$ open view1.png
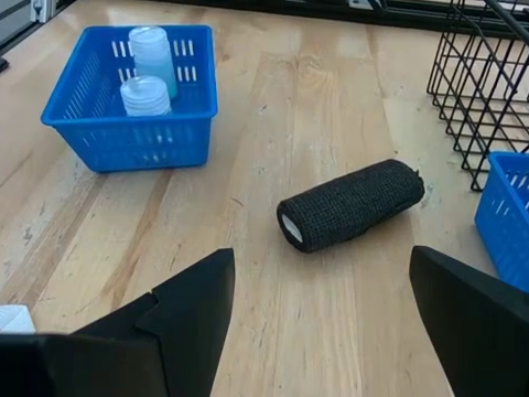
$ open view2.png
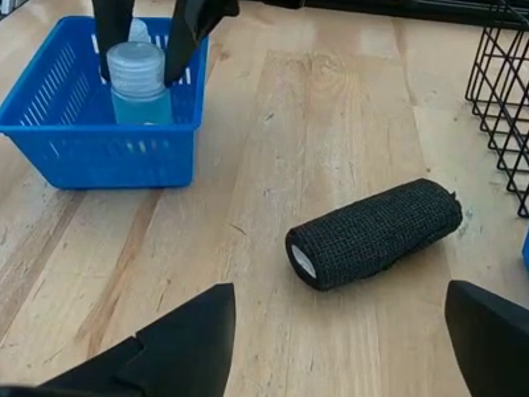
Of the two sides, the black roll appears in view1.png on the right.
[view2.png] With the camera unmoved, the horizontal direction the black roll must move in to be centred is left.
